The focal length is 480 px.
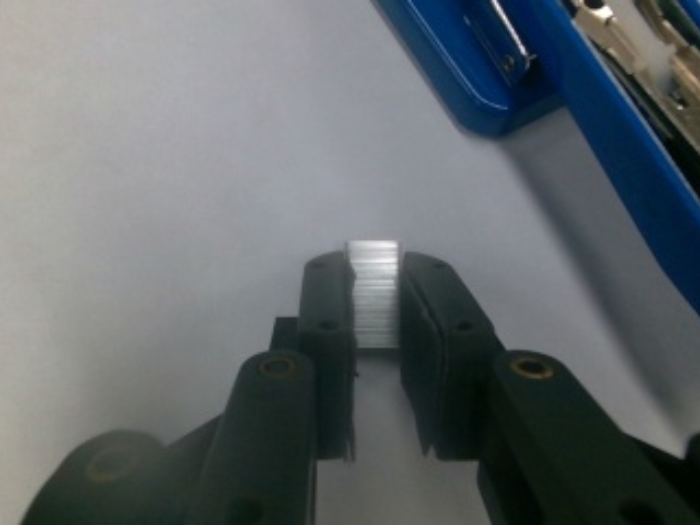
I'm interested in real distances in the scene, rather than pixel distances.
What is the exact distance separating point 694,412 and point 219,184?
12.3 cm

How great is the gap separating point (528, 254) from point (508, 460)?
62 mm

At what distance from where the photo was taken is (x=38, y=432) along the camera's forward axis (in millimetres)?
107

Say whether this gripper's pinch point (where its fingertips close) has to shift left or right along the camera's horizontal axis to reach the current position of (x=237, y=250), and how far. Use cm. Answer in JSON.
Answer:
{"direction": "left", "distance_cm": 3.2}

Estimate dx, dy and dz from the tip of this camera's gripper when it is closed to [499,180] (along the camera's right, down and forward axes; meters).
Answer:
(0.032, -0.029, 0.005)

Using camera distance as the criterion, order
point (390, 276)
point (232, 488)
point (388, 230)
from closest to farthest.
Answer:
point (232, 488) < point (390, 276) < point (388, 230)

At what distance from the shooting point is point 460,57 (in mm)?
112

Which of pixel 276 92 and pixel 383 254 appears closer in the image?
pixel 383 254

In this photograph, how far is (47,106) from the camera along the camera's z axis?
12.0cm

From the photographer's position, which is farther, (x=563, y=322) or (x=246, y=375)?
(x=563, y=322)

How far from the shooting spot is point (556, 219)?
0.383ft

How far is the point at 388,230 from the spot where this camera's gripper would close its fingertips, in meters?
0.02

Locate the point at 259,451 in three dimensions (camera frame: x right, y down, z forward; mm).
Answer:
(-10, 22, 54)

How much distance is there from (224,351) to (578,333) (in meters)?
0.08

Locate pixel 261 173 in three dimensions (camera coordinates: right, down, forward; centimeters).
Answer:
(-2.2, -2.2, 11.7)

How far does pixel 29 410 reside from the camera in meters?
0.11

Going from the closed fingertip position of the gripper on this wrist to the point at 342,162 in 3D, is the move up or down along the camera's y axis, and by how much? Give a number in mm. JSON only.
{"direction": "up", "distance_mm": 33}

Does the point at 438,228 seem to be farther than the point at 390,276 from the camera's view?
Yes

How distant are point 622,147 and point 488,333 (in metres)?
0.05

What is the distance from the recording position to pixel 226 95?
0.12 m

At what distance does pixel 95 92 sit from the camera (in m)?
0.12

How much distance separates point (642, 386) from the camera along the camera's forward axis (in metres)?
0.11

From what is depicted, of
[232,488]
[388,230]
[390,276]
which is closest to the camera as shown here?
[232,488]

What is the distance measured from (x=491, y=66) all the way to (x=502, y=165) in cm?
2.3

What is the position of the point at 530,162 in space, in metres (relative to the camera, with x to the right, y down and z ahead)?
(0.044, -0.025, 0.119)

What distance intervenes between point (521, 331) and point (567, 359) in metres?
0.01

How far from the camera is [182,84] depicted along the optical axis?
12.1cm
